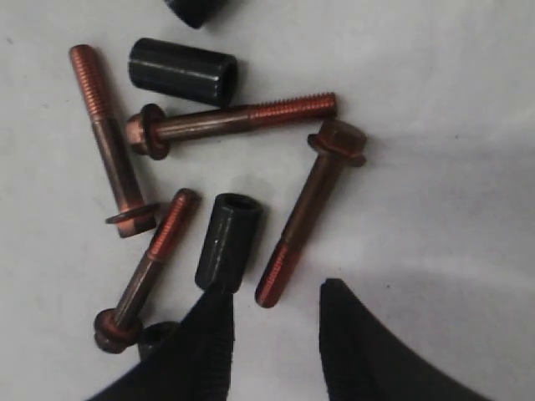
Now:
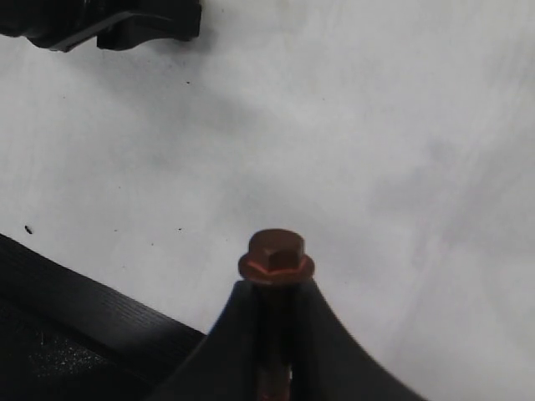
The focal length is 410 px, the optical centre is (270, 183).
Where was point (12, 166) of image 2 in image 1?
out of view
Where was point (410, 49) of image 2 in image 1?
out of view
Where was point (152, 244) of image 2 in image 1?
out of view
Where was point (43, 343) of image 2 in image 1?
out of view
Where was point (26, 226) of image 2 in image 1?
out of view
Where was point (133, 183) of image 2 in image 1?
out of view
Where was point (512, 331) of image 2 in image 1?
out of view
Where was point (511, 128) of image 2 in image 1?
out of view
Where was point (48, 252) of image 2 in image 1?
out of view
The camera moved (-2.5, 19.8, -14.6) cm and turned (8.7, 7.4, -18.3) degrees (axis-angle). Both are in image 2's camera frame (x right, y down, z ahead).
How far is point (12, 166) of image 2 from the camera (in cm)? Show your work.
Match in image 1: out of view, so can't triangulate
Estimated depth ≈ 32.3 cm
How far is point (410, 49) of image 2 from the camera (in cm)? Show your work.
Match in image 1: out of view, so can't triangulate
Estimated depth ≈ 28.0 cm
